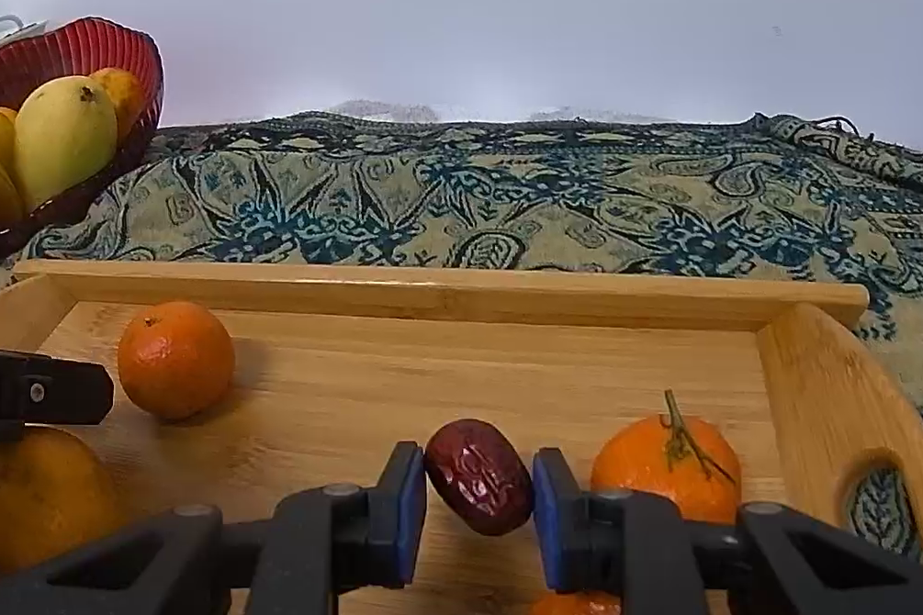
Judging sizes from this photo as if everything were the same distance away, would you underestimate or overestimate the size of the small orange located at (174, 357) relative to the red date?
underestimate

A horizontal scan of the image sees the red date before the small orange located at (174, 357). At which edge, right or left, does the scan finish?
left

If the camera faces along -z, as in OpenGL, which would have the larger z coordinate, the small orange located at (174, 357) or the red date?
the red date

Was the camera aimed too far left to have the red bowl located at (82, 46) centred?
no

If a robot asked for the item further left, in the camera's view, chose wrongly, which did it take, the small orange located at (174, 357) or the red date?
the red date

